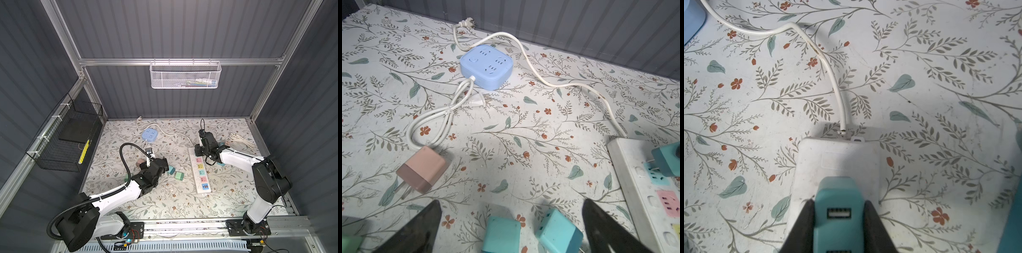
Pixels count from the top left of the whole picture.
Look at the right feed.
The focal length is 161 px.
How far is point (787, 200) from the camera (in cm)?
17.4
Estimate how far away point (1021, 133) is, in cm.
16.5
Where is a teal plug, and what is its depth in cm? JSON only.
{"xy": [838, 226], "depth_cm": 7.9}
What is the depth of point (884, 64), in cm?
20.2
